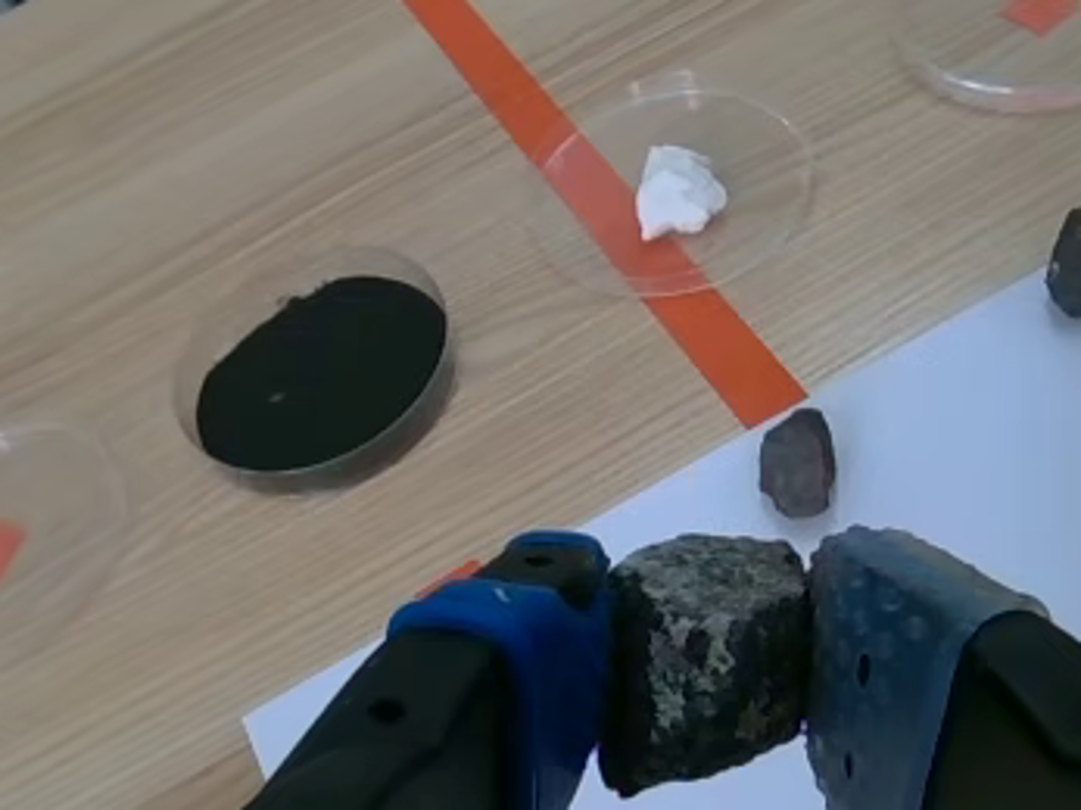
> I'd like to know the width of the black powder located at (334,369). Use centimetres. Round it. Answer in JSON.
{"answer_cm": 8}
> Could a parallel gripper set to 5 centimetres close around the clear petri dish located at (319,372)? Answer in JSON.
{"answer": false}
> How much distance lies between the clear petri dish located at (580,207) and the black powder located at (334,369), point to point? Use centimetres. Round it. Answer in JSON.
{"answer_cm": 10}
